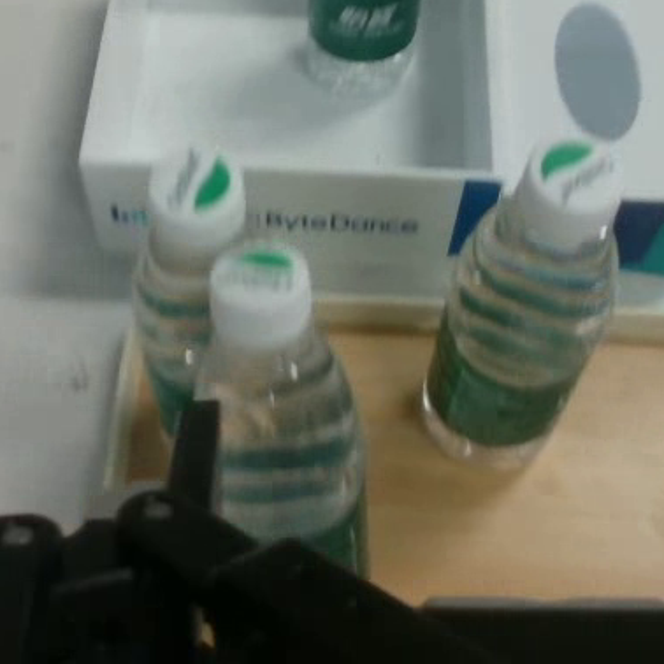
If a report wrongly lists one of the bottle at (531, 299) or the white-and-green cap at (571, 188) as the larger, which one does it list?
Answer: the white-and-green cap
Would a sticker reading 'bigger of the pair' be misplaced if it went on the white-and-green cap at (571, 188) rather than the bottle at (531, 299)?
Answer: yes
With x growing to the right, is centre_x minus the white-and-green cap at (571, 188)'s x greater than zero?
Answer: no
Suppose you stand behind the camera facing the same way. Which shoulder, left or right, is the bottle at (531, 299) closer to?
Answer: right
